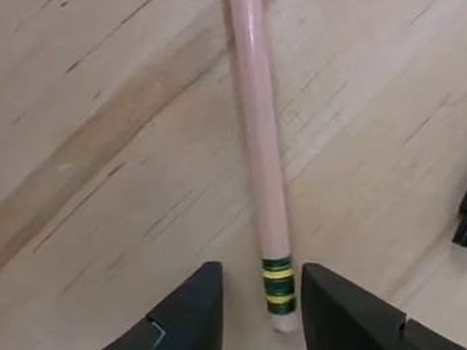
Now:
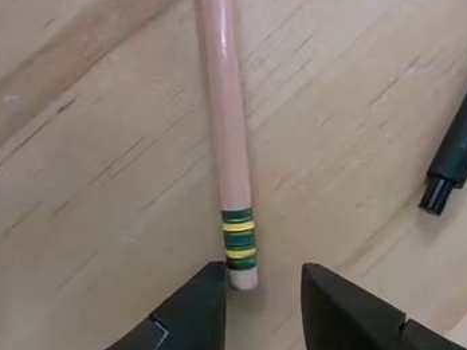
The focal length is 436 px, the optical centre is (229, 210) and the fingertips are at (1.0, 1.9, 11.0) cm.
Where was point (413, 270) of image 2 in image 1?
[449, 300]
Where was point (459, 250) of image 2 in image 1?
out of view
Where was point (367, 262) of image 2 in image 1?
[404, 294]
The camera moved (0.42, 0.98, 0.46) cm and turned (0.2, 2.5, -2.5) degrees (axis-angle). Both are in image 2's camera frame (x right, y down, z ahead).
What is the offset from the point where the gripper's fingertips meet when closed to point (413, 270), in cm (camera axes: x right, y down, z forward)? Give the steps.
Same point in image 1: (449, 300)
Lens distortion: small
With the camera's turn undone = (449, 300) rotated by (-0.2, -2.5, 2.5) degrees = (422, 309)
Parallax in y = 309 - 270 = 39 px
Pixels from centre = 309 - 210 = 99 px
Depth = (focal length * move down - pixels from centre * move ahead) / parallax = (436 * 0.98 - 99 * 0.46) / 39 = (427.28 - 45.54) / 39 = 381.74 / 39 = 9.8 cm
Right of the camera = (x - centre x) * depth / focal length = (413 - 229) * 9.8 / 436 = 4.1 cm
Down from the camera = (y - centre y) * depth / focal length = (270 - 210) * 9.8 / 436 = 1.3 cm
From the fingertips = (right, down, depth) - fingertips = (4.1, 1.3, 9.8) - (1.0, 1.9, 11.0) = (3.1, -0.6, -1.2) cm
Between the fingers? maybe
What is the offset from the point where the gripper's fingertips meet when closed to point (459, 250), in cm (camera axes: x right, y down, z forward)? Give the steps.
Same point in image 1: out of view, so can't triangulate
Estimated depth ≈ 10.1 cm
Right of the camera = (x - centre x) * depth / focal length = (459 - 229) * 10.1 / 436 = 5.3 cm
Down from the camera = (y - centre y) * depth / focal length = (250 - 210) * 10.1 / 436 = 0.9 cm
From the fingertips = (right, down, depth) - fingertips = (5.3, 0.9, 10.1) - (1.0, 1.9, 11.0) = (4.3, -1.0, -0.9) cm
Between the fingers? maybe
